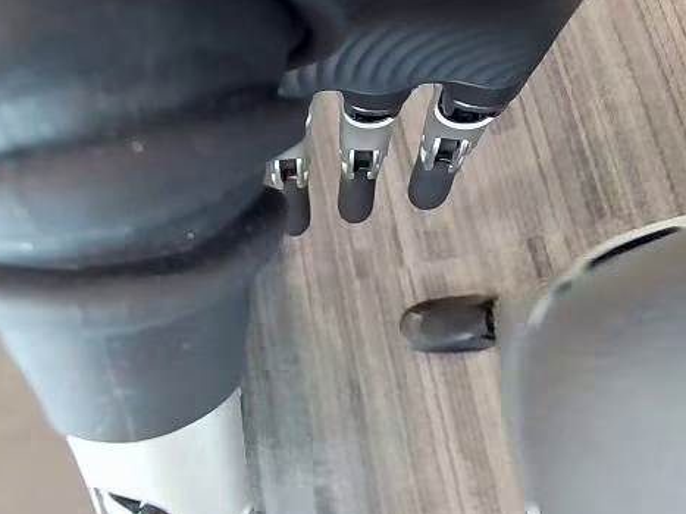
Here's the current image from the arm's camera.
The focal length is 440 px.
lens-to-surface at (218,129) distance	2.0 inches
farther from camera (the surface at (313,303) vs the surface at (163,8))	the surface at (313,303)
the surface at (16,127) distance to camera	1.5 inches
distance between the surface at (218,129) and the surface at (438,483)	25.0 inches
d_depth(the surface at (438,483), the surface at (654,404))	18.6 inches
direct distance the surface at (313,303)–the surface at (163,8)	24.7 inches
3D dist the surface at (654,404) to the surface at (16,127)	5.6 inches
